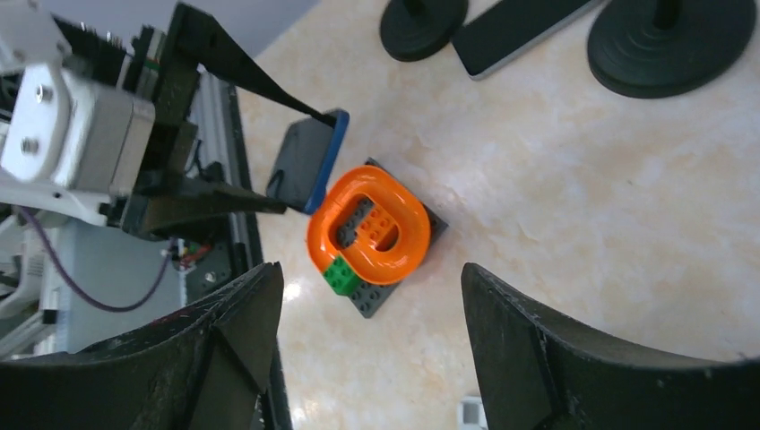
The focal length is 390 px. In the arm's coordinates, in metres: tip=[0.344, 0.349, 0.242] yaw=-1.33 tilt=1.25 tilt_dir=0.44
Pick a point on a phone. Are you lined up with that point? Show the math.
Phone: at (518, 22)
Spot straight below the gripper: (503, 314)
Error right in the picture ≈ 0.047 m
Error up in the picture ≈ 0.281 m
Picture right, in the arm's axes = (cos(yaw), sin(yaw)) = (cos(-1.33), sin(-1.33)) = (0.238, -0.971)
Picture up, in the arm's axes = (-sin(yaw), cos(yaw)) = (0.971, 0.238)
Move = error right * picture right + error up * picture up = 0.047 * (0.238, -0.971) + 0.281 * (0.971, 0.238) = (0.284, 0.021) m
Target = tip + move = (0.344, 0.349) + (0.284, 0.021) = (0.628, 0.370) m
Length of the move = sqrt(0.284^2 + 0.021^2) = 0.285 m
Lined up (within 0.02 m)? 0.285 >= 0.02, so no
